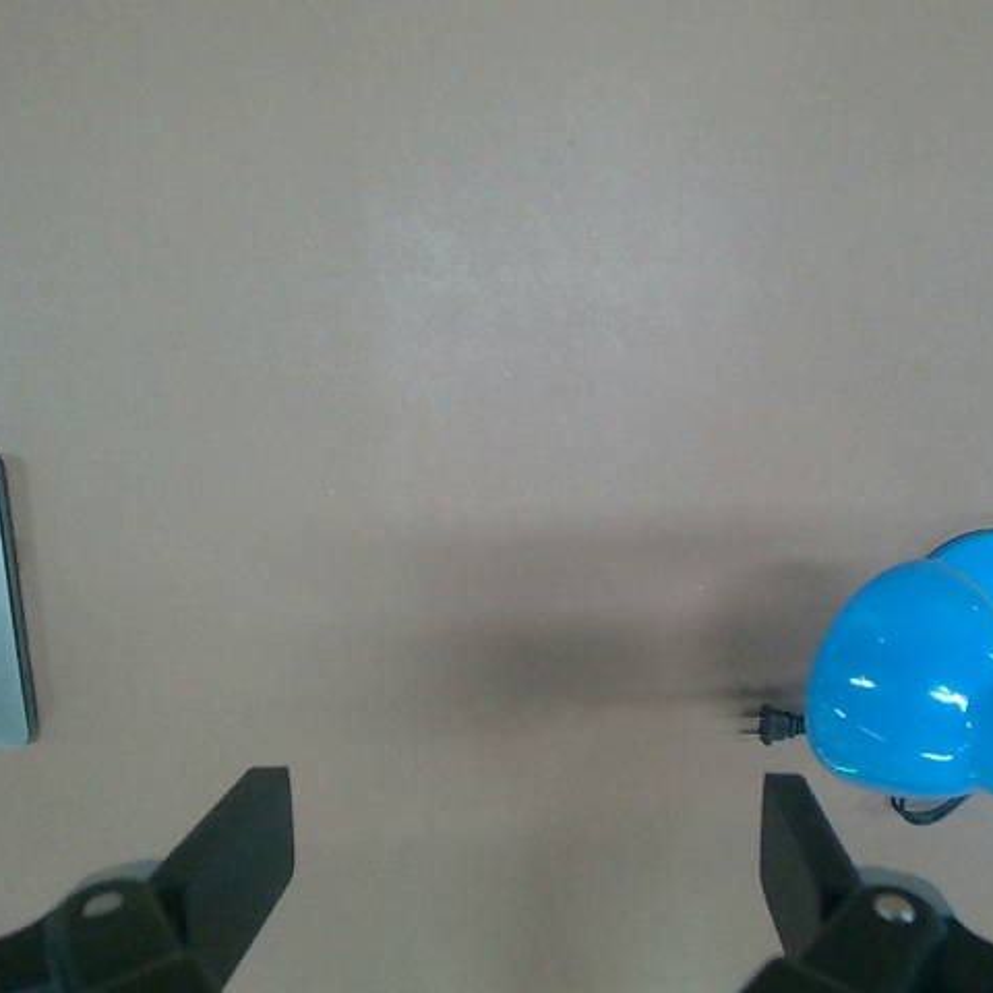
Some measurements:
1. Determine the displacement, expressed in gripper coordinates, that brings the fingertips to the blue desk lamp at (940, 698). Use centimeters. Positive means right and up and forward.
[16.1, -4.4, 16.7]
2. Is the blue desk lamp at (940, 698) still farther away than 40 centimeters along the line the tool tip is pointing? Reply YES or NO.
NO
